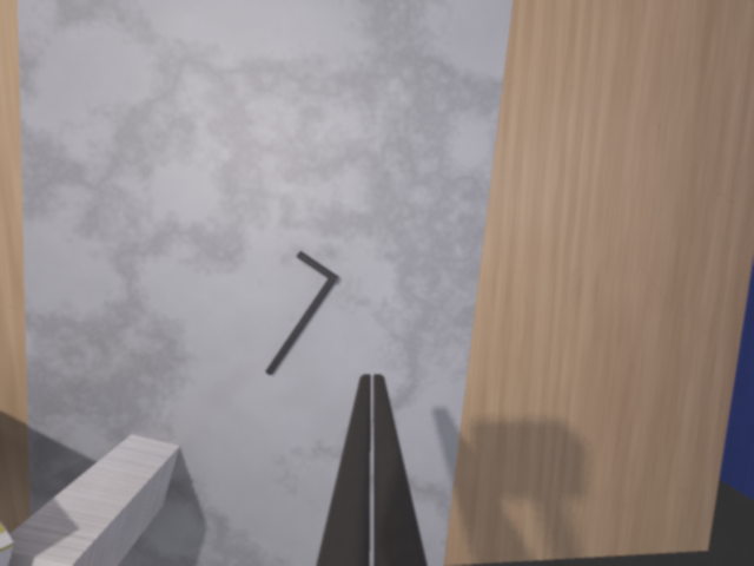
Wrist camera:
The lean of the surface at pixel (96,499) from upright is 0°.
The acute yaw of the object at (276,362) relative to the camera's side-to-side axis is 55°.
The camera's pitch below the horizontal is 83°.
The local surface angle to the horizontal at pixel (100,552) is 90°.
